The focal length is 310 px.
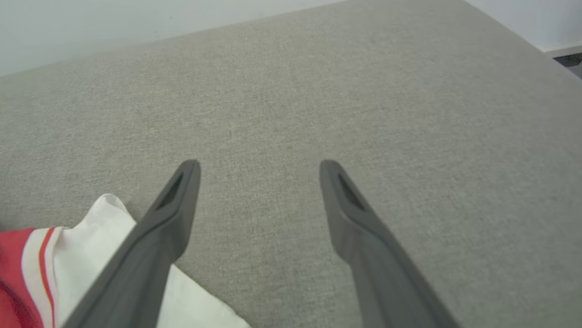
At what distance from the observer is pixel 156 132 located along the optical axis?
0.822 feet

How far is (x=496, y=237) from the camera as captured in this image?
19.0cm

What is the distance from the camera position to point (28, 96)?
1.031 ft

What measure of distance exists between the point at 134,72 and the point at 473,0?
65.2 centimetres

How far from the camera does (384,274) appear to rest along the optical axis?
0.07m

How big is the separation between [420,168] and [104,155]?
246mm

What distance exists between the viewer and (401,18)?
36.0cm

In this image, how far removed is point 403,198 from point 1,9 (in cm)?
68.1

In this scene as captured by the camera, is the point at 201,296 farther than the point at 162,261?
Yes

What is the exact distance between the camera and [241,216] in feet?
0.66

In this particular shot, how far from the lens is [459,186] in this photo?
0.21 meters

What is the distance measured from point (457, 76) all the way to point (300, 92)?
14.1 centimetres

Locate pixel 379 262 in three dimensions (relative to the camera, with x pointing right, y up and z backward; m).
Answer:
(0.021, -0.023, -0.075)

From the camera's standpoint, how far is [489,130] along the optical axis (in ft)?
0.79

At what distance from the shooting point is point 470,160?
225 mm

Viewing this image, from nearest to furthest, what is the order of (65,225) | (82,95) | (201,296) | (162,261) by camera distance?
1. (162,261)
2. (201,296)
3. (65,225)
4. (82,95)

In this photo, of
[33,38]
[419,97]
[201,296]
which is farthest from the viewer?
[33,38]

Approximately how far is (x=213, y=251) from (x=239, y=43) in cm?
25.4

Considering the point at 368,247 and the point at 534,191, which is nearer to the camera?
the point at 368,247

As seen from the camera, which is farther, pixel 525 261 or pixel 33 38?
pixel 33 38

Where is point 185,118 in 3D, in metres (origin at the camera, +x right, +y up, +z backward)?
(-0.094, 0.041, -0.259)

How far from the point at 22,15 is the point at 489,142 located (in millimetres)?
697

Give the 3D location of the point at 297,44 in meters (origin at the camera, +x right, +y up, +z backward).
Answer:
(0.007, 0.132, -0.331)
